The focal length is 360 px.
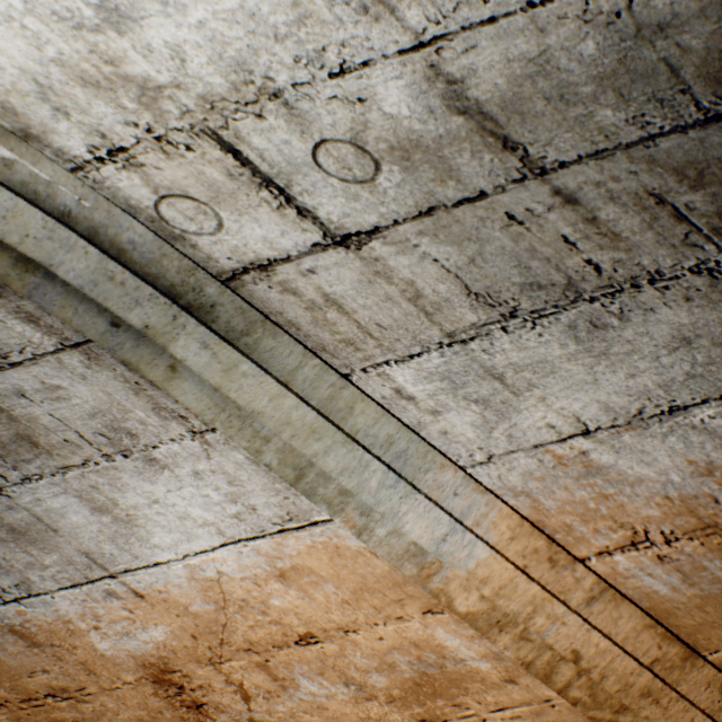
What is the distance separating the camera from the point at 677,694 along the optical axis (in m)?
0.75

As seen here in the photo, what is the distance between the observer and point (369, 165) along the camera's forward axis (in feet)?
2.34

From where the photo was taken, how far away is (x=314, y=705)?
87 centimetres

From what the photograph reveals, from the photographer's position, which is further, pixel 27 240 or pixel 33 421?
pixel 33 421

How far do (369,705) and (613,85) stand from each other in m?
1.42

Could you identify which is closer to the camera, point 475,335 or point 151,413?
point 475,335

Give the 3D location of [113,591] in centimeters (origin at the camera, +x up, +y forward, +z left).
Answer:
(-56, 88, 60)

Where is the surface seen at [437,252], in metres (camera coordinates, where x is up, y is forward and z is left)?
(0.23, 0.75, -0.16)

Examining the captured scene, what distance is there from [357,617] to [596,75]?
4.03 feet

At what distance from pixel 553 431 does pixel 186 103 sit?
3.17 feet

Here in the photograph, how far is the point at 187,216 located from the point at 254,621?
0.93m

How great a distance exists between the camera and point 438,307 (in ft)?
2.53

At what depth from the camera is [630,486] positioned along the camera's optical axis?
78 cm

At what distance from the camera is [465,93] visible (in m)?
0.68

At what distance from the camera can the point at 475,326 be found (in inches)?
30.4

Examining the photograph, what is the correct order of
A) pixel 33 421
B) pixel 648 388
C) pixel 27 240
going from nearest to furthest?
pixel 27 240
pixel 648 388
pixel 33 421

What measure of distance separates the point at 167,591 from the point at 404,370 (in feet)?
2.55

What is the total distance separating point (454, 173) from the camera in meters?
0.72

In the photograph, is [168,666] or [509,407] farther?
[168,666]

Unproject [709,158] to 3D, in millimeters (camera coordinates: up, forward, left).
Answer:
(396, 707, -681)

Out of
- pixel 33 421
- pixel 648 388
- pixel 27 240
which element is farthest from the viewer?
pixel 33 421

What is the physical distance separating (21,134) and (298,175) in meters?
0.50

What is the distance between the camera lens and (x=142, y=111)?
2.14ft
